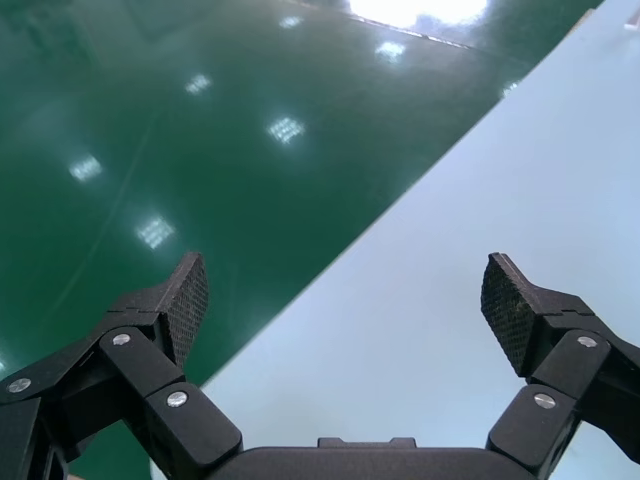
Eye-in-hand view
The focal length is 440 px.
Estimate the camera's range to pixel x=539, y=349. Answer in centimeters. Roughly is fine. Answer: 12 cm
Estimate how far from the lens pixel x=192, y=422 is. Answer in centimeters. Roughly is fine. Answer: 8 cm
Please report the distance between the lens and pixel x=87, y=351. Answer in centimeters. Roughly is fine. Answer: 10 cm
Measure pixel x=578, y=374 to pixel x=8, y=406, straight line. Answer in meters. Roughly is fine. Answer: 0.12 m
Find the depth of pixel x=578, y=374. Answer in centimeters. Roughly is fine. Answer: 9 cm
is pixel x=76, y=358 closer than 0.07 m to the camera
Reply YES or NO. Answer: NO
